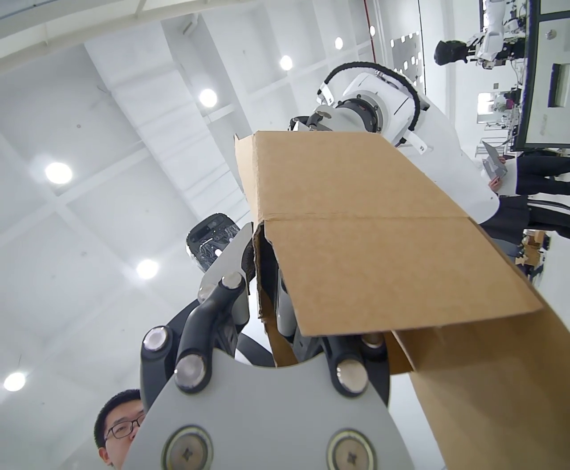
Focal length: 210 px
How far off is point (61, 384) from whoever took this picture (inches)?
The camera is 107in from point (61, 384).
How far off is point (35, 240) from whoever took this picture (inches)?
The camera is 95in from point (35, 240).
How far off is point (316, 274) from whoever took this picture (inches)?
The camera is 3in from point (316, 274).
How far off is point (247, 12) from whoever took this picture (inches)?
The camera is 149in from point (247, 12).
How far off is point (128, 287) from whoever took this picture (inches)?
The camera is 120in from point (128, 287).
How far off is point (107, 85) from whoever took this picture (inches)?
The camera is 103in from point (107, 85).
